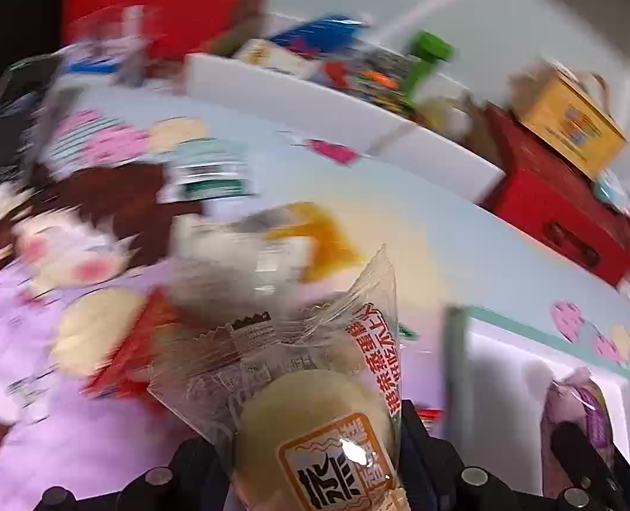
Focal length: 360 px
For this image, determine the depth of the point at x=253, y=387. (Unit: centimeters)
around 9.4 centimeters

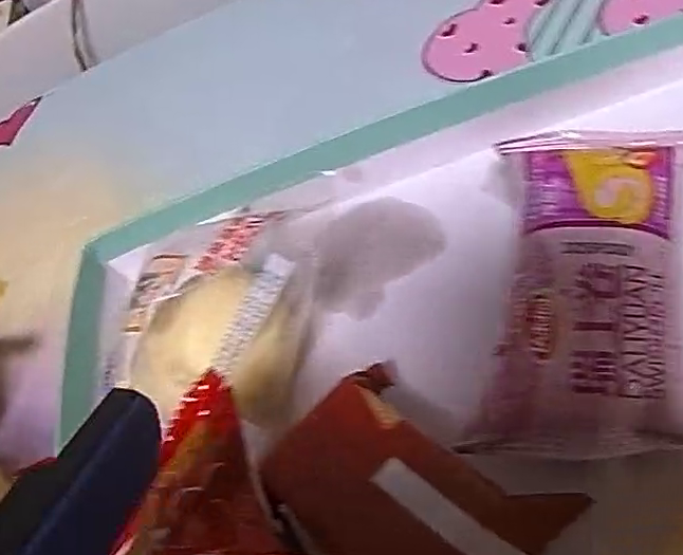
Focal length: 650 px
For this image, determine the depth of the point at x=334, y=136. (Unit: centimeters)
around 23.2 centimeters

